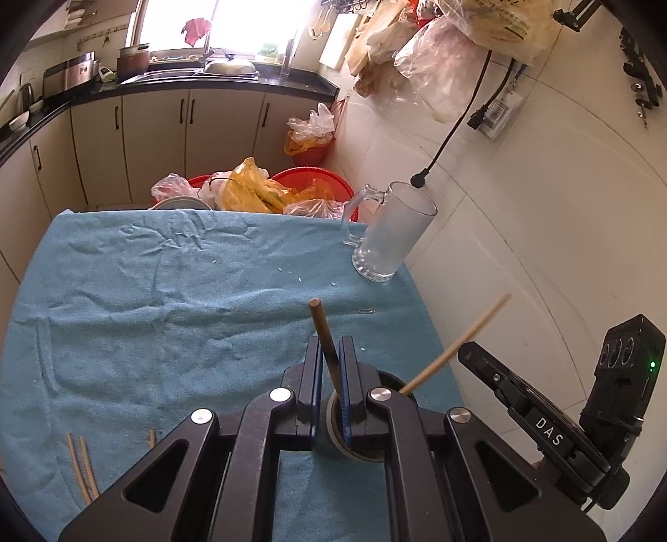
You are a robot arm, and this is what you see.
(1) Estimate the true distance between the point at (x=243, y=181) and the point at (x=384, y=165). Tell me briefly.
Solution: Close to 41cm.
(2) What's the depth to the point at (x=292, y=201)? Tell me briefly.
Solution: Roughly 74cm from the viewpoint.
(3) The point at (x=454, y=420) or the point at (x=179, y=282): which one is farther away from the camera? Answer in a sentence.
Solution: My answer is the point at (x=179, y=282).
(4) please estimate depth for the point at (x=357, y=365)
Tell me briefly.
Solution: 10cm, roughly.
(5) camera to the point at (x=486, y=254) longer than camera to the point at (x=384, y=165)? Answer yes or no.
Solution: No
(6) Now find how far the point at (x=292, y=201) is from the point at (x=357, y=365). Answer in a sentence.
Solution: I'd say 71cm.
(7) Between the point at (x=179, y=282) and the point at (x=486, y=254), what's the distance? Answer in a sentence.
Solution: It's about 51cm.
